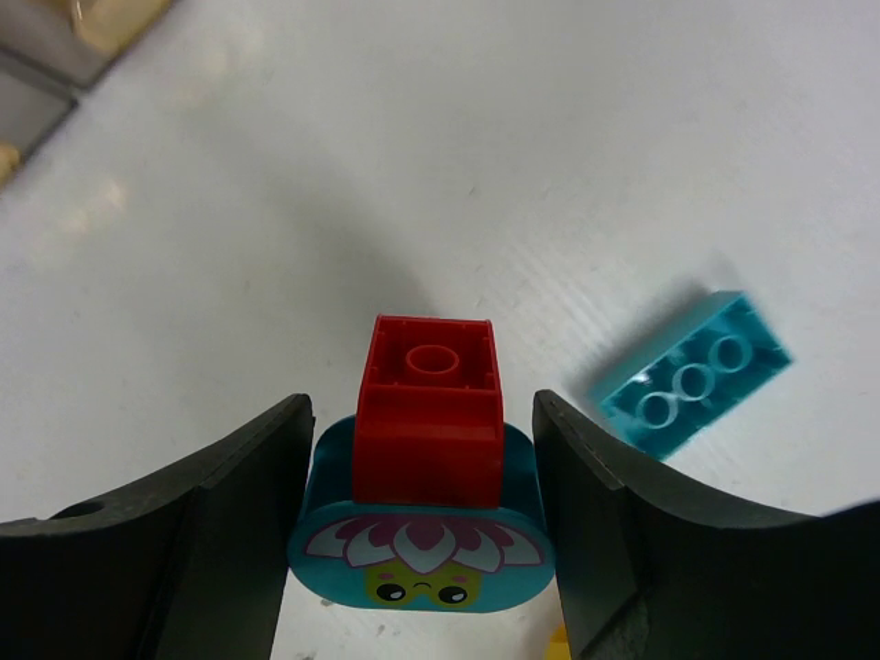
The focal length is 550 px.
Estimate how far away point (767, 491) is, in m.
0.212
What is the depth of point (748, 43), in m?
0.197
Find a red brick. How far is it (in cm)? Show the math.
Pixel: (429, 406)
Opposite edges: (357, 408), (502, 414)
Span in the image = √((502 - 357)² + (414 - 408)²) = 145 px
Real span ≈ 3.0 cm
Depth = focal length · real span / span in the image = 550 · 3.0 / 145 = 11.4 cm
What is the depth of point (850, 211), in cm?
20.2
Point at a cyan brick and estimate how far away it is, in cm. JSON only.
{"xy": [695, 374], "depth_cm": 19.0}
